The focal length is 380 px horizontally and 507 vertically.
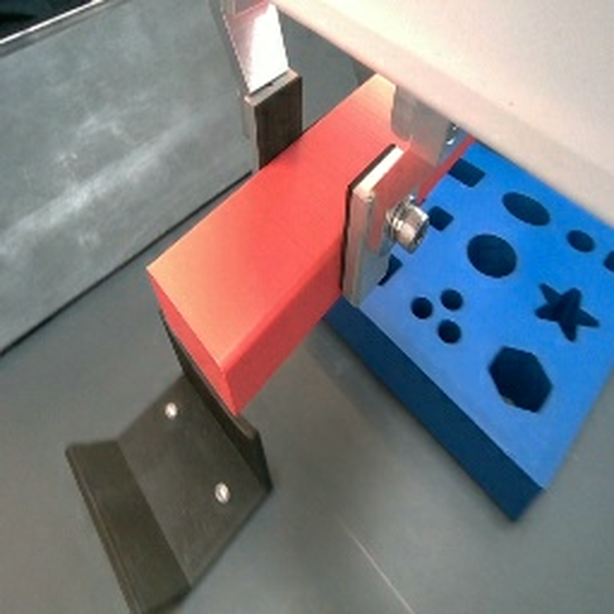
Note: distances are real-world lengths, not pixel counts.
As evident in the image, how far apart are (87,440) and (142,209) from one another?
20.8 centimetres

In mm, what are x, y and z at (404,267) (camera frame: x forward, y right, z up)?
(334, 93, 26)

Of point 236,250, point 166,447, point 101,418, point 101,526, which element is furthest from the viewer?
point 101,418

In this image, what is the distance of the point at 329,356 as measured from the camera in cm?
35.4

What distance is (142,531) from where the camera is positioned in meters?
0.268

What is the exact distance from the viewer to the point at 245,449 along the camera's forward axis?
27.3cm

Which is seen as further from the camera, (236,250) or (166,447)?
(166,447)

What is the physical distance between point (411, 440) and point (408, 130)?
244mm

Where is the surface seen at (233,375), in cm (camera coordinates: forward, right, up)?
(10.3, -1.8, -1.4)

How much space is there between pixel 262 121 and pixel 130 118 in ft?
1.256

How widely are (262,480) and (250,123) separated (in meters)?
0.210

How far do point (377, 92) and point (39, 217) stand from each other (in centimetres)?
39.5

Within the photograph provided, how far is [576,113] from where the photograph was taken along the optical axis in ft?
0.163

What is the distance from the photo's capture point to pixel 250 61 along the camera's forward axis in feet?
0.408

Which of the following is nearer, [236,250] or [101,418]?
[236,250]

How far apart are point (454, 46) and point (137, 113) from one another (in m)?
0.467

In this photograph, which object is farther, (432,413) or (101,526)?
(432,413)

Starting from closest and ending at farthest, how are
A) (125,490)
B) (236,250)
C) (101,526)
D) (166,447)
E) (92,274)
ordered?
(236,250), (101,526), (125,490), (166,447), (92,274)

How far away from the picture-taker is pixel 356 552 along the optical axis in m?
0.268

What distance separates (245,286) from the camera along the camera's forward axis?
4.35 inches

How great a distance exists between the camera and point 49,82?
41.0cm

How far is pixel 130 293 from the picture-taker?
16.19 inches

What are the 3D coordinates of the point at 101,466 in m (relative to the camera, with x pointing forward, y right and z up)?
(0.288, -0.154, -0.093)
